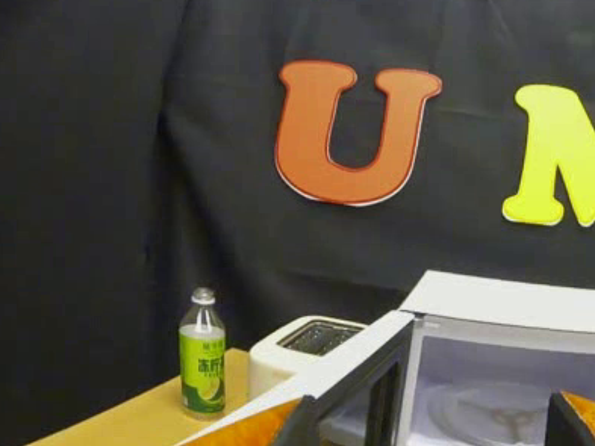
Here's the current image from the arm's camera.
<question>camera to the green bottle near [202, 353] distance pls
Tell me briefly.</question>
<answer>Approximately 57.9 centimetres.</answer>
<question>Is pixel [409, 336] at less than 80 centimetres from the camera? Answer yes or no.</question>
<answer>Yes.</answer>
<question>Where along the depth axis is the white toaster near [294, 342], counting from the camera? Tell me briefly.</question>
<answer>55.9 centimetres or so.</answer>
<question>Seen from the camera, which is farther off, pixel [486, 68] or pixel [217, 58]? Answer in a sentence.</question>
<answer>Pixel [217, 58] lies farther out.</answer>
